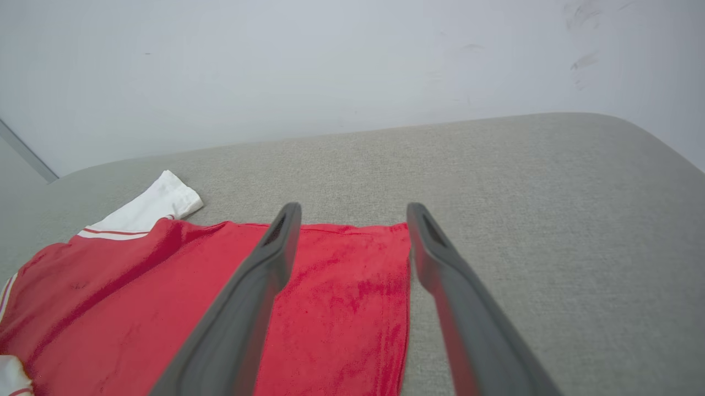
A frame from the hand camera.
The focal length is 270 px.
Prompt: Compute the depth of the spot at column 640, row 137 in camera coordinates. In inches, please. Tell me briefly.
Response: Looks like 12.9 inches.

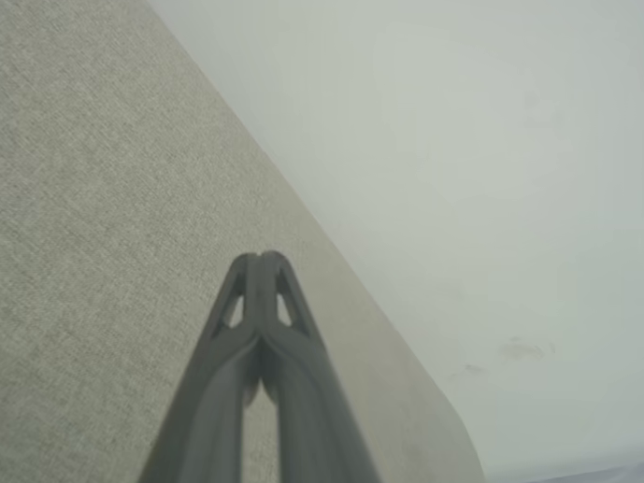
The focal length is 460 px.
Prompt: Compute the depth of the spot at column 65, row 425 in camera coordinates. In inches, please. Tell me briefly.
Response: Looks like 6.4 inches.

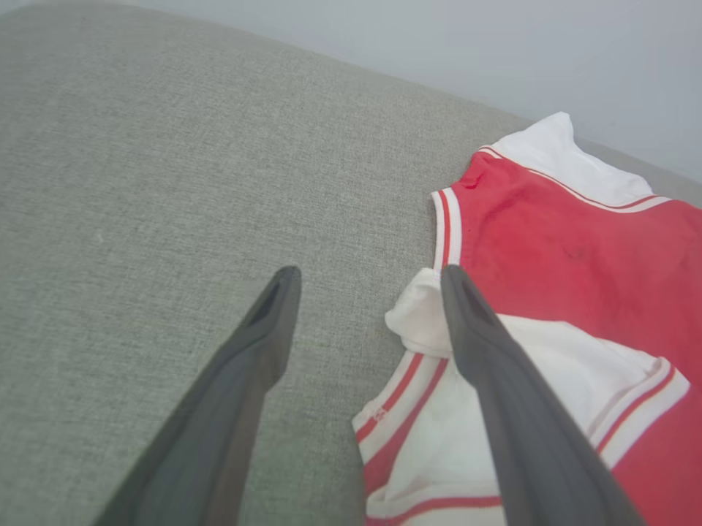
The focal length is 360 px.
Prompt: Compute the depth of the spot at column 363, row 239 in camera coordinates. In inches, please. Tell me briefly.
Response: Looks like 8.1 inches.

